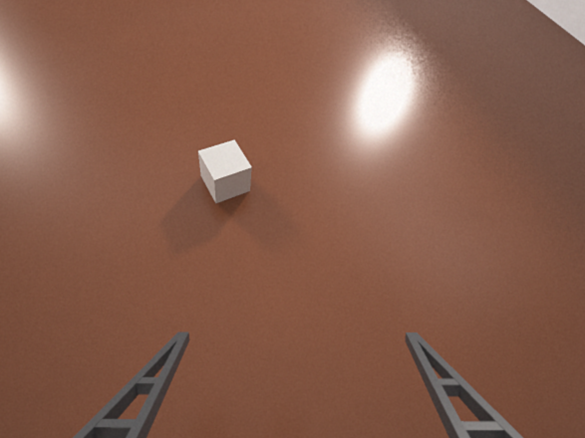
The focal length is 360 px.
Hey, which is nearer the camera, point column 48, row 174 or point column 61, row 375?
Point column 61, row 375
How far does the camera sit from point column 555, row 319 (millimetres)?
Around 386 millimetres
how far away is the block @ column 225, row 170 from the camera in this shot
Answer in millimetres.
Around 375 millimetres
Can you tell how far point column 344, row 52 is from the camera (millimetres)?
Around 589 millimetres
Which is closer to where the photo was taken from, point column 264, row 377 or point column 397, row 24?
Point column 264, row 377
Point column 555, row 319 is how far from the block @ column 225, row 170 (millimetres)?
Around 383 millimetres
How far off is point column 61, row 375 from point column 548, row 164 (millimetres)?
Around 628 millimetres
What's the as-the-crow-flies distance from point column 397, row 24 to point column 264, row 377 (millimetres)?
Around 636 millimetres
